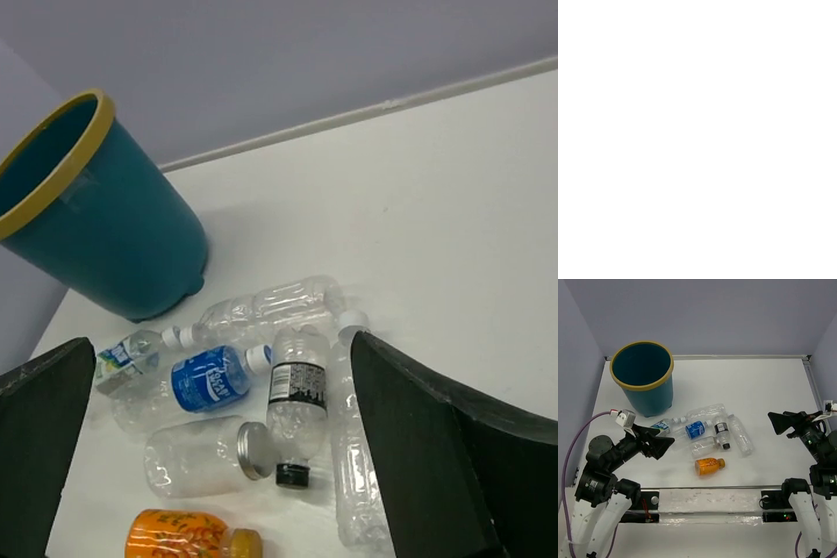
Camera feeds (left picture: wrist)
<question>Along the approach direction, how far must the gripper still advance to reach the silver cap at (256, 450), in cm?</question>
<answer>7.3 cm.</answer>
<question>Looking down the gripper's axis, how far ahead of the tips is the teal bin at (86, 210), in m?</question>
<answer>0.328 m.</answer>
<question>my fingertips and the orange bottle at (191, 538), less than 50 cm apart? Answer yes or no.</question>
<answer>Yes.</answer>
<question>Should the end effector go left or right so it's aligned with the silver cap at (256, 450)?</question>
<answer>Right.</answer>
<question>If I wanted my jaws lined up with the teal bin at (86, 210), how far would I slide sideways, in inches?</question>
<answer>6.7 in to the left.</answer>
